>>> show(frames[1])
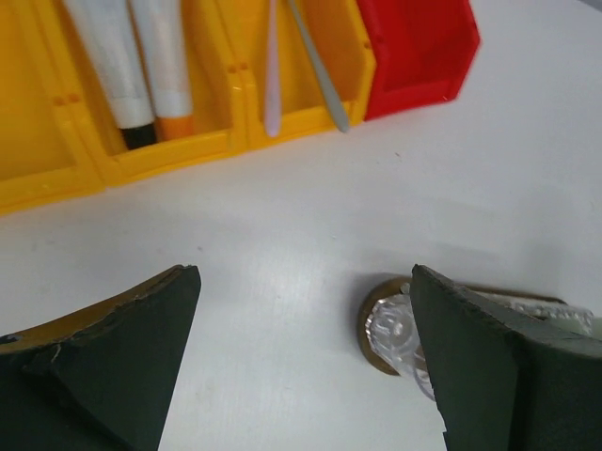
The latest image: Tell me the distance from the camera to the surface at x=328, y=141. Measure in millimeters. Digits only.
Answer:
387
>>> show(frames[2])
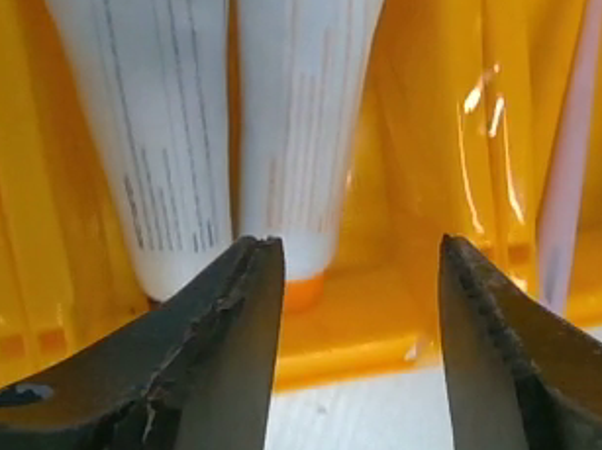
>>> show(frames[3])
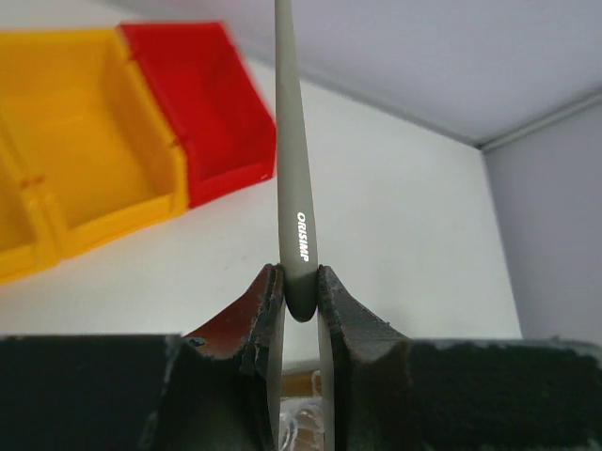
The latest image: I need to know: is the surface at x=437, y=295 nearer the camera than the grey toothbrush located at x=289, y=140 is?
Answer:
No.
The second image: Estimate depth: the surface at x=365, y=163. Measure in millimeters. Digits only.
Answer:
264
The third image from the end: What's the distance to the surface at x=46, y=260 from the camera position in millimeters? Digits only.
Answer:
303
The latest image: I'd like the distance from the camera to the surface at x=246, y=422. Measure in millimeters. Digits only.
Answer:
64
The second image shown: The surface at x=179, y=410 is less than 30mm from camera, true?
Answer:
No.
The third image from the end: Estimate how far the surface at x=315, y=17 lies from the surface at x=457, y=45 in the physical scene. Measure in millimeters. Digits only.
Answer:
146
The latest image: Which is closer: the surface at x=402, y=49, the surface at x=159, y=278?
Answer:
surface at x=159, y=278
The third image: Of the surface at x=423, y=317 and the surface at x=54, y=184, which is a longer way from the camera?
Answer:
surface at x=423, y=317
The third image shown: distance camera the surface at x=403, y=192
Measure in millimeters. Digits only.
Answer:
646
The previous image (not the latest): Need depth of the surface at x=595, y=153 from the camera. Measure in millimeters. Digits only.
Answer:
278
